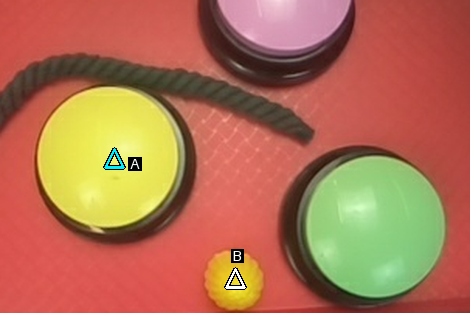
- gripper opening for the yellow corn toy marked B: 3.0 centimeters
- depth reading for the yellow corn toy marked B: 26.0 centimeters
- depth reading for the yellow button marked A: 25.1 centimeters
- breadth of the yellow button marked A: 7.2 centimeters
